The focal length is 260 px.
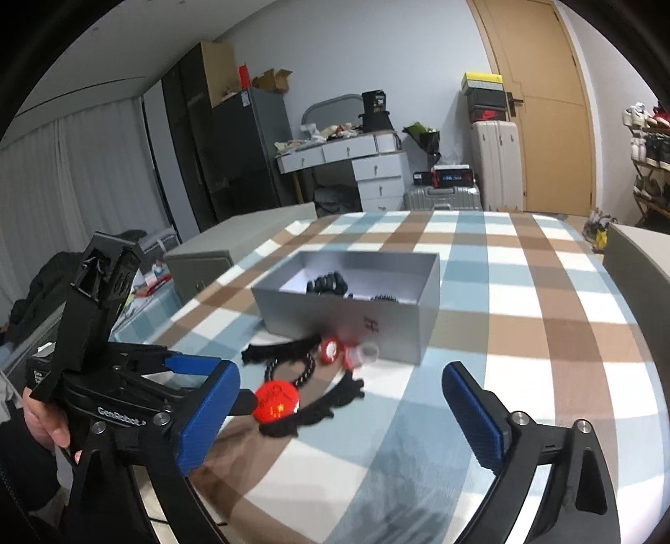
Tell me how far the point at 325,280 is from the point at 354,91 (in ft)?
7.199

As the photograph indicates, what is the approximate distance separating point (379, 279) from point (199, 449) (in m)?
0.263

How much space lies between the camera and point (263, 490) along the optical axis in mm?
133

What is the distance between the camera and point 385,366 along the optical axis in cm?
22.1

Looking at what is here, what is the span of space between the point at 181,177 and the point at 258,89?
1.397 metres

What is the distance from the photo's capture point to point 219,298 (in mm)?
418

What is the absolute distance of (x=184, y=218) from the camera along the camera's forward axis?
261.7cm

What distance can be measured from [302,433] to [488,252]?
0.368m

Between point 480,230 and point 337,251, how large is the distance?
316 millimetres

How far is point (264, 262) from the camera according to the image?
1.715 feet

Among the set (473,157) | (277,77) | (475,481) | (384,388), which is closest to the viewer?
(475,481)

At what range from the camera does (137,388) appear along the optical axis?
0.357 feet

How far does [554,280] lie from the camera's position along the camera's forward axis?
0.259 m

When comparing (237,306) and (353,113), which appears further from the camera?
(353,113)

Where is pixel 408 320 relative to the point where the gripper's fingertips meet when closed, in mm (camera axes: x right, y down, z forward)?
(50, -13, 64)

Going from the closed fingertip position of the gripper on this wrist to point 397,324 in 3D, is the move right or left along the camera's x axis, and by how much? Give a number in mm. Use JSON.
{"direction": "right", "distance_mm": 42}

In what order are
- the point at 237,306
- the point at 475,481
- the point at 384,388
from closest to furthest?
1. the point at 475,481
2. the point at 384,388
3. the point at 237,306

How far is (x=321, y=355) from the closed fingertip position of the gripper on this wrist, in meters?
0.107

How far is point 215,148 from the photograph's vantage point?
198.4 cm

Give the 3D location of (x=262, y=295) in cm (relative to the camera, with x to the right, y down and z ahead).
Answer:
(-8.4, 0.5, 26.5)

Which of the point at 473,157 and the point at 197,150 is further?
the point at 197,150

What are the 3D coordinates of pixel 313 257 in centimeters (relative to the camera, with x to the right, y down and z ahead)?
(-3.7, -4.3, 33.0)

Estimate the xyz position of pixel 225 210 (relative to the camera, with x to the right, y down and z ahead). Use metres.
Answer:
(-1.192, -0.814, 2.350)

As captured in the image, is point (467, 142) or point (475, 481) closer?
point (475, 481)

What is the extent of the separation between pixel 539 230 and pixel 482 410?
0.501 m

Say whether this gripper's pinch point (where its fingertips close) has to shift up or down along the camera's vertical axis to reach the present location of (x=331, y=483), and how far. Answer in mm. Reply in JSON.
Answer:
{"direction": "down", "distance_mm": 91}

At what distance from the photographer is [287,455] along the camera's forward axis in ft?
0.524
